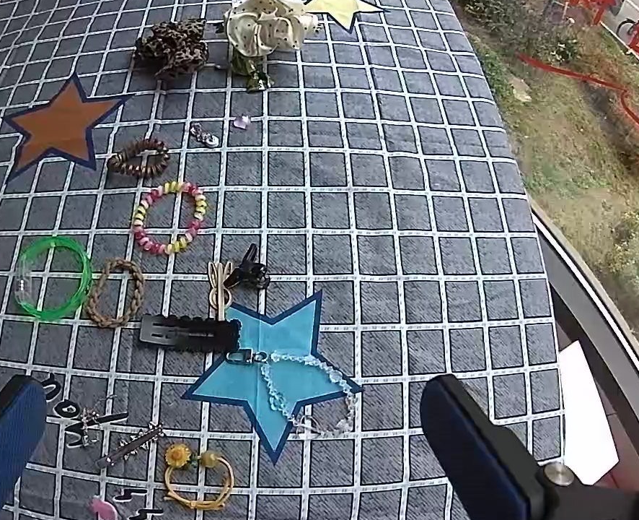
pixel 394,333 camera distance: 0.363 m
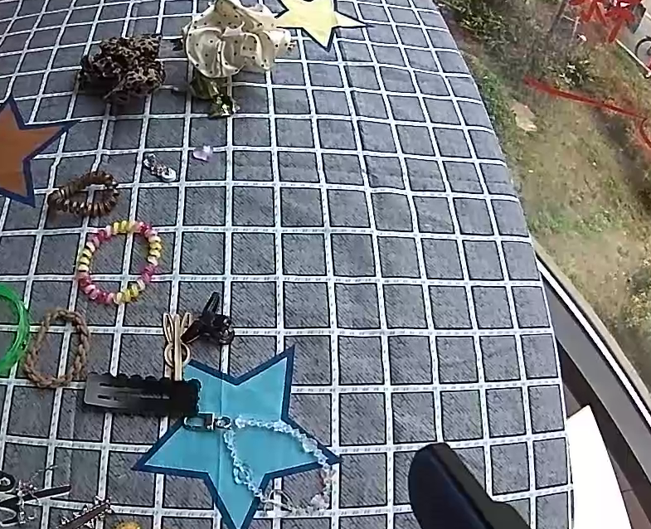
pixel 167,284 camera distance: 0.370 m
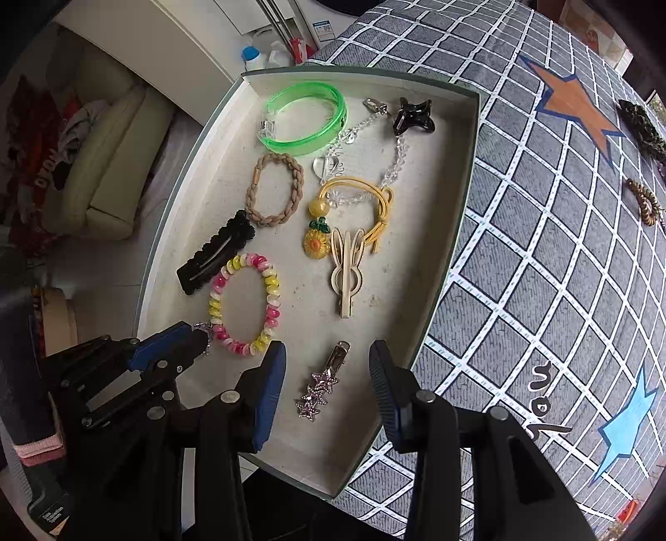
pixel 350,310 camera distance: 0.160 m
